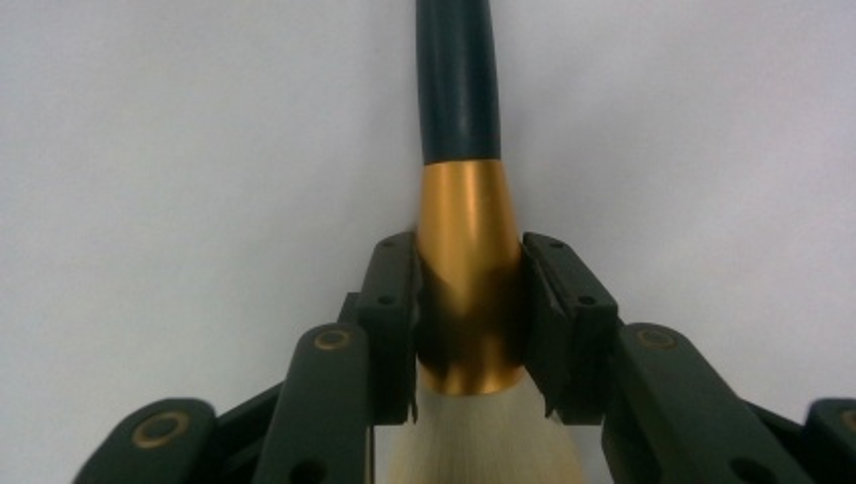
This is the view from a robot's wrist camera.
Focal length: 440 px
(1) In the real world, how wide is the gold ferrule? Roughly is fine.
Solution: 2 cm
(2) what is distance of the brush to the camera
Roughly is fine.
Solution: 8 cm
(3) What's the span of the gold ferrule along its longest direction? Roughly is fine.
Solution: 4 cm
